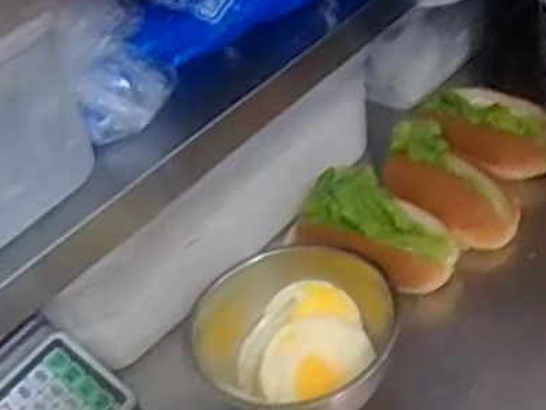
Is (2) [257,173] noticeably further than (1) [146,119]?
Yes

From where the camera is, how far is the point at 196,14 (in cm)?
80.0

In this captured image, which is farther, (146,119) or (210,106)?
(210,106)

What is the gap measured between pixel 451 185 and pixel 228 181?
0.22m

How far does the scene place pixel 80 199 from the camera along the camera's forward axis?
27.83 inches

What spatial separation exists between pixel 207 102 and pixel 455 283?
0.29 meters

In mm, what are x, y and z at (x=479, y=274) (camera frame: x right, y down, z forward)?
(203, 68, 818)

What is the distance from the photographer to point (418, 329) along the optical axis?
79.4 centimetres

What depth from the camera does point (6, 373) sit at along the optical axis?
0.73 meters

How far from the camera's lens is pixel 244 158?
829mm

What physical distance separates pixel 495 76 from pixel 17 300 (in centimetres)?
57.7

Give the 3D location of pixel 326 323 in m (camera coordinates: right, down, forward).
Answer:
(0.045, 0.099, 0.707)

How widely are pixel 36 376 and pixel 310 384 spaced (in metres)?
0.23

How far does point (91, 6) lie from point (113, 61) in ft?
0.17

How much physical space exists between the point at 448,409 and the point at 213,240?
0.898 feet

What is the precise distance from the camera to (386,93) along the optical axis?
3.256 ft

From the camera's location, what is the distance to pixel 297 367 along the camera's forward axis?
0.69m

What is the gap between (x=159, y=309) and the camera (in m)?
0.81

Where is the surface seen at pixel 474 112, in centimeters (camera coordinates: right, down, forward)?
(21.1, -9.7, 87.5)

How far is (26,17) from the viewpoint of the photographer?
58.1 centimetres

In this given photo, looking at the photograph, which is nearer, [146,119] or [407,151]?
[146,119]
